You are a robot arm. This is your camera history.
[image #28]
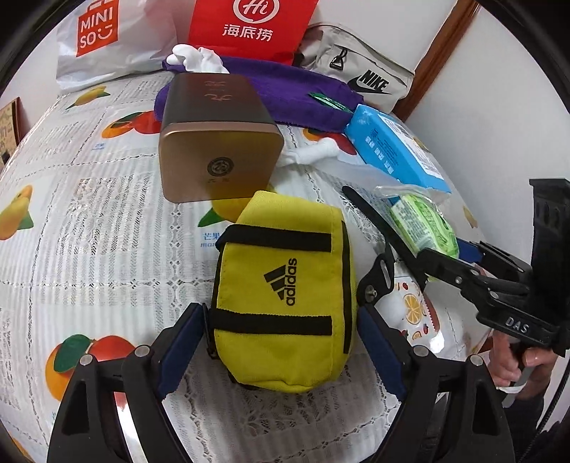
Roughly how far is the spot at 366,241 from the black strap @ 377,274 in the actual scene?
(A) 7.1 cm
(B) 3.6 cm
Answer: A
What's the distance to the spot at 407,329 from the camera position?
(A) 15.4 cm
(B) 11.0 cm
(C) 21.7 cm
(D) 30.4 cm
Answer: A
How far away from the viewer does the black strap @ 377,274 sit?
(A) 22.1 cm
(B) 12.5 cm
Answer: B
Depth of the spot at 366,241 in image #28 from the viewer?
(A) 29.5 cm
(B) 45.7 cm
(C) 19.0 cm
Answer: C
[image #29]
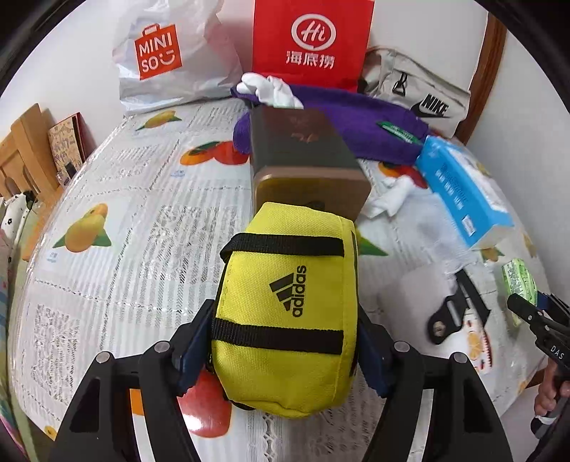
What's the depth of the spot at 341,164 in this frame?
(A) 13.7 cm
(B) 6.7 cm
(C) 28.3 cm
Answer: A
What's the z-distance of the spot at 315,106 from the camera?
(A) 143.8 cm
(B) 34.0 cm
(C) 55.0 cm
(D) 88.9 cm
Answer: B
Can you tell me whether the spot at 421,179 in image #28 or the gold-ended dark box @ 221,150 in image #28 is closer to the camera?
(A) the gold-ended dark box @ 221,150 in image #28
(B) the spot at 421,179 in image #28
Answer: A
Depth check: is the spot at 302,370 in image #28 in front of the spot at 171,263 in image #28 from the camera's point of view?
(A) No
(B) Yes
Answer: B
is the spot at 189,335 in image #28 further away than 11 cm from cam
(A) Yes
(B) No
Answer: B
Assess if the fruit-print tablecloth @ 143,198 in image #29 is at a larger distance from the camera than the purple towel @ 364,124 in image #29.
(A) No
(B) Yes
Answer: A
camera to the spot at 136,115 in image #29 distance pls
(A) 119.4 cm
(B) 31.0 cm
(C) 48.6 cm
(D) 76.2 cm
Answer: B
